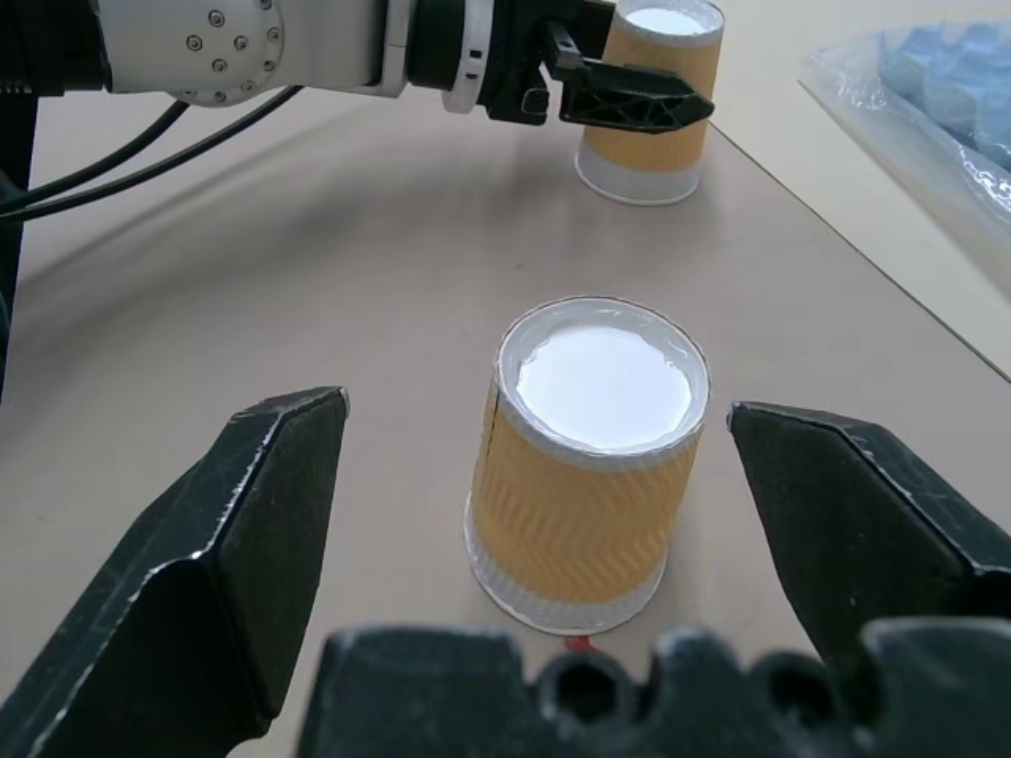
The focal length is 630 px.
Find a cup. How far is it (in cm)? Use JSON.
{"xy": [599, 460], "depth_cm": 14.9}
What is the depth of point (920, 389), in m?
0.265
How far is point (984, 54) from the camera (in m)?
0.411
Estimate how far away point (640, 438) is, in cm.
15.3
